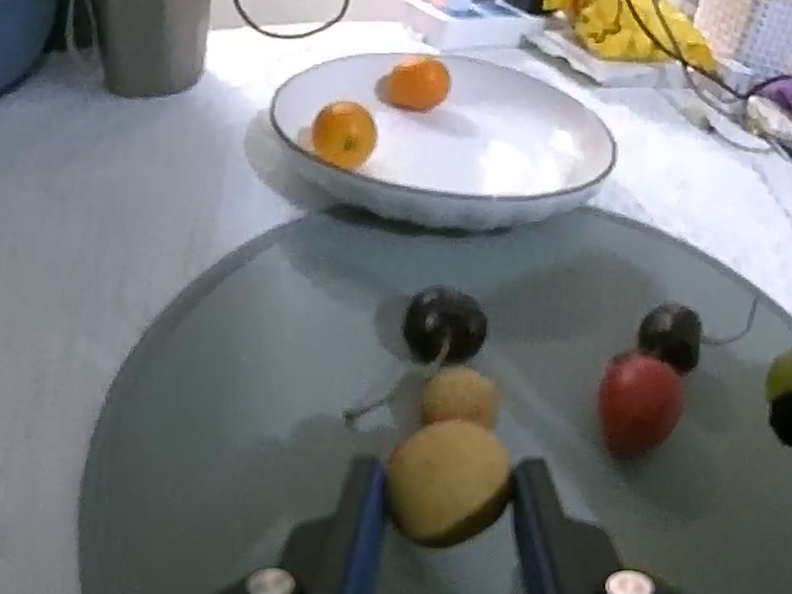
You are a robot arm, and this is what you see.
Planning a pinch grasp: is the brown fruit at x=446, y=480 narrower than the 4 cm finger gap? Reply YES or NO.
YES

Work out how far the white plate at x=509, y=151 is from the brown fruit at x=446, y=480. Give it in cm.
approximately 24.2 cm

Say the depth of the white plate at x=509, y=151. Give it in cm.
approximately 31.3 cm

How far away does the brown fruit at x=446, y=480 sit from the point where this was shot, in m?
approximately 0.111 m

